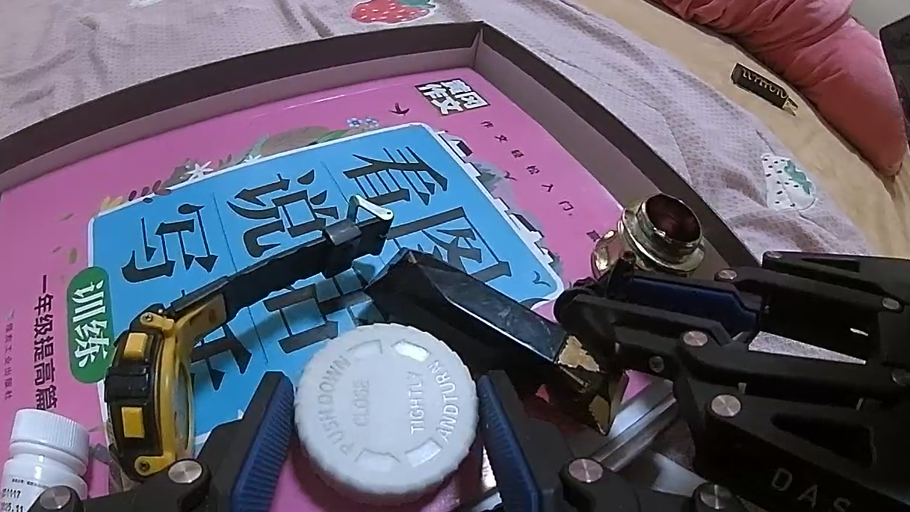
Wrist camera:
### Tell me how wide the white cap is. (in centimeters) Return JSON.
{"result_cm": 4.4}

